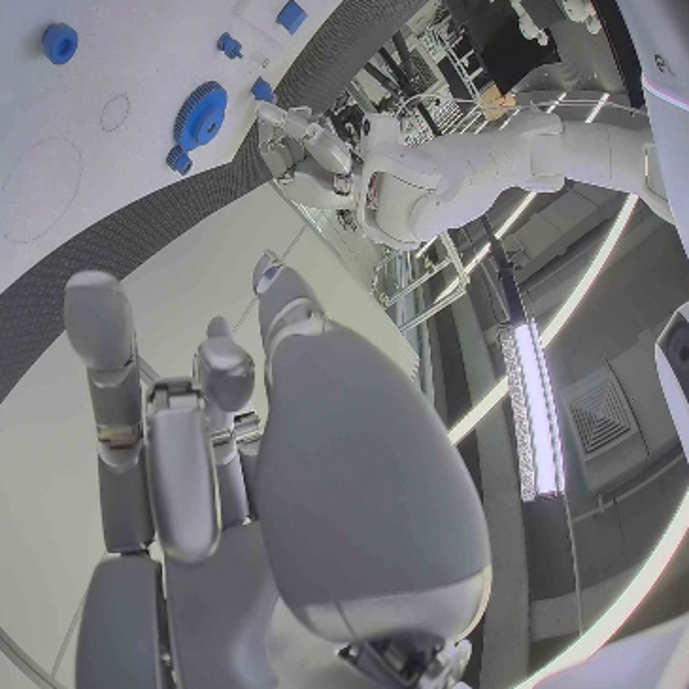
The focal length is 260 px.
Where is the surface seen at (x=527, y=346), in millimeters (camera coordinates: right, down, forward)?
(520, -4, 640)

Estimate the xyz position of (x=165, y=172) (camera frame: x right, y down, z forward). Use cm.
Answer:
(-18.8, -15.8, 21.3)

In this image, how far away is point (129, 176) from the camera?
16.0 cm

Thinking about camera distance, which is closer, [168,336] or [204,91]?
[204,91]

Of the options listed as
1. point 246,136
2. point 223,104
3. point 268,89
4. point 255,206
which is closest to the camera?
point 223,104

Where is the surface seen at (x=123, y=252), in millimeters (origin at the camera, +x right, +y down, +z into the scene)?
(-275, -103, 240)

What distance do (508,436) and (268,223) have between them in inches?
114.85

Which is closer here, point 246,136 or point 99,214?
point 99,214

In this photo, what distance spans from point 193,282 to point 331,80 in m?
0.855

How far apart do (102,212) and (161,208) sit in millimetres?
124

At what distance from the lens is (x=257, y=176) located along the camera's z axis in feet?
1.945

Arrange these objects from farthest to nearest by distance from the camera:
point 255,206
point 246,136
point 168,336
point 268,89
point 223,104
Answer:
1. point 255,206
2. point 168,336
3. point 246,136
4. point 268,89
5. point 223,104

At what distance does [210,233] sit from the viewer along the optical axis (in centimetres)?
103.6

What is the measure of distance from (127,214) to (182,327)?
2.804 feet

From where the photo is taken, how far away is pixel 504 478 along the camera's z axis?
7.807ft

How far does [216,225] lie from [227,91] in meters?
0.998

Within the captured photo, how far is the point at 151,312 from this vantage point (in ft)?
2.748

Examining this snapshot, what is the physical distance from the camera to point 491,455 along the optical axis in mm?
2642

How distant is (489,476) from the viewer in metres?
2.547

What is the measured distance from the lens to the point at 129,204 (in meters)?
0.190

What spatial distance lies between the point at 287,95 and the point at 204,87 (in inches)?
9.46

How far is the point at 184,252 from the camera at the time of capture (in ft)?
3.104

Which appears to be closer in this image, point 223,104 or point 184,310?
point 223,104
